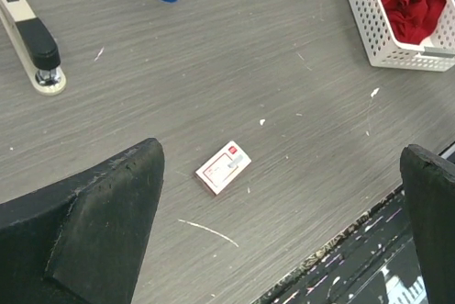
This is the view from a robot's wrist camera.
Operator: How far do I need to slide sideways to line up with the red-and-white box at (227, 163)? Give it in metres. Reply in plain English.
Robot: Lining my fingers up with the red-and-white box at (227, 163) takes a sideways move of 0.073 metres left.
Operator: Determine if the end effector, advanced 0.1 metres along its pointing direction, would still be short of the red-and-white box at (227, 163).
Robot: yes
